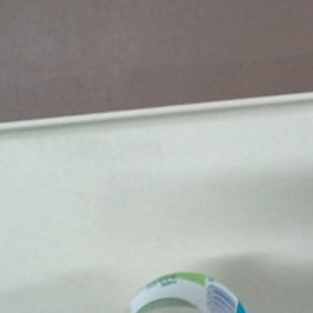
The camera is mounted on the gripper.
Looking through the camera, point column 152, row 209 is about 28.2 cm away.
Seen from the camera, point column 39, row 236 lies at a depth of 29.1 cm.
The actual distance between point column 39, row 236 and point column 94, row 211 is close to 3.3 cm.
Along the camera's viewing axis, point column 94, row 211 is 28.6 cm out.
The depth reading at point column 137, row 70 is 27.8 cm.
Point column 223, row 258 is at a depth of 28.0 cm.
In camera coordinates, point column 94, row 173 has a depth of 28.5 cm.
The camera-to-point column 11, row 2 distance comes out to 28.3 cm.
